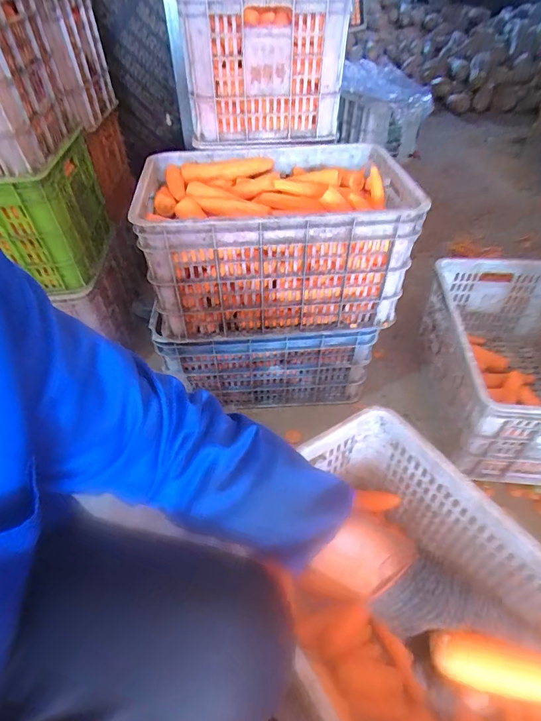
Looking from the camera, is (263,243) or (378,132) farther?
(378,132)

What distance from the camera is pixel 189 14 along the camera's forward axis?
2.828ft

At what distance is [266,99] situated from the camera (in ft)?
3.15

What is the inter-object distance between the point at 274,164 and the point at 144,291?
0.58 meters

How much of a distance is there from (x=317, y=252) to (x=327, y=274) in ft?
0.16

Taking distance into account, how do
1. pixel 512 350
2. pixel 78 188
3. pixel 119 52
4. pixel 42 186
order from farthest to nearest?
pixel 119 52 > pixel 512 350 > pixel 78 188 > pixel 42 186

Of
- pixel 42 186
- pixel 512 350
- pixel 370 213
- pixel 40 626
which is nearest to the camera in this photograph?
pixel 40 626

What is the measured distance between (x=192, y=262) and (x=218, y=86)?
48.7 cm

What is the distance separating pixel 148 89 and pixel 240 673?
1.82 metres

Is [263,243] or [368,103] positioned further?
[368,103]

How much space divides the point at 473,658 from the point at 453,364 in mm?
748

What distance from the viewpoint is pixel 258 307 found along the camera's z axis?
32.64 inches

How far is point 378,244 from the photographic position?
0.75m

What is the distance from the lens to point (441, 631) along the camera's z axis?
32.5cm

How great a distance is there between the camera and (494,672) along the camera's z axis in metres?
0.31

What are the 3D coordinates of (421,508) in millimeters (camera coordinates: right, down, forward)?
(278, 272, 738)

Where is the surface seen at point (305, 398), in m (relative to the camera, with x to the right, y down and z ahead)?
(0.092, 0.101, 1.067)

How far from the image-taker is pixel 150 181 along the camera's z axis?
876 millimetres

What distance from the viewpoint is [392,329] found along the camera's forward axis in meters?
1.23

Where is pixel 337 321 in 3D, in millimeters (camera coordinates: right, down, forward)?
(148, -87, 885)

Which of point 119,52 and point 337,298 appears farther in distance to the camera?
point 119,52

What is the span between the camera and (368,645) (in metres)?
0.67

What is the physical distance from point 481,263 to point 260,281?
2.191 feet
